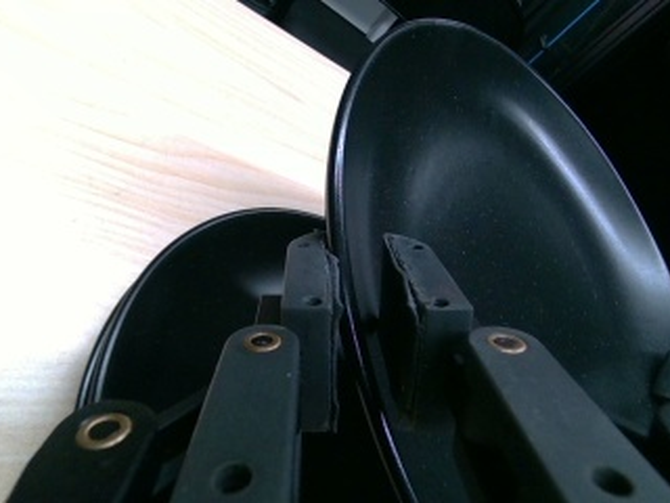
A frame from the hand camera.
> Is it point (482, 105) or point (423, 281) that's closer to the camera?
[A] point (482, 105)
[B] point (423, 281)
B
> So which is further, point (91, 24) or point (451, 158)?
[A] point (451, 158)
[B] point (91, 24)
B
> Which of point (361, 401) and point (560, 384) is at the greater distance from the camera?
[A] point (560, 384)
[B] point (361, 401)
B
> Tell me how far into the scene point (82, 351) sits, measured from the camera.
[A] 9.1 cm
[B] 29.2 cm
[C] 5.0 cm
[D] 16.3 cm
D
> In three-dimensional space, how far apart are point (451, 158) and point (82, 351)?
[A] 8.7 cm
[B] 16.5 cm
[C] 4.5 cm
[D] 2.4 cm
B
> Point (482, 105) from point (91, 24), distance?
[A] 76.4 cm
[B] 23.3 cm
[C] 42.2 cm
B
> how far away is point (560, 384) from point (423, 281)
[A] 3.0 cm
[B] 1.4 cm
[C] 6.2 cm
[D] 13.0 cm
A
